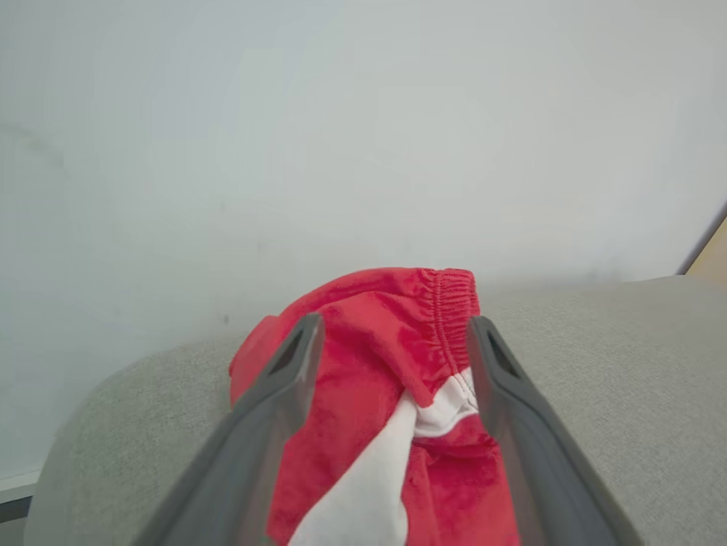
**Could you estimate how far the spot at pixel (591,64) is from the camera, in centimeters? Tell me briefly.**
The spot at pixel (591,64) appears at a camera distance of 40.3 centimeters.

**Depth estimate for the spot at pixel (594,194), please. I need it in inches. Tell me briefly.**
The range from the camera to the spot at pixel (594,194) is 20.8 inches.

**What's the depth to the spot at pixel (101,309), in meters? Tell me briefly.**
The camera sees the spot at pixel (101,309) at a depth of 0.351 meters.

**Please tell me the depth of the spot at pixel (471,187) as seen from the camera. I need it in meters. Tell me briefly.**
The spot at pixel (471,187) is at a depth of 0.438 meters.

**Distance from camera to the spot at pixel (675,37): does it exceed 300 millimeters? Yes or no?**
Yes.

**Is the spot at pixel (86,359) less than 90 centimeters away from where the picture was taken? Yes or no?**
Yes.

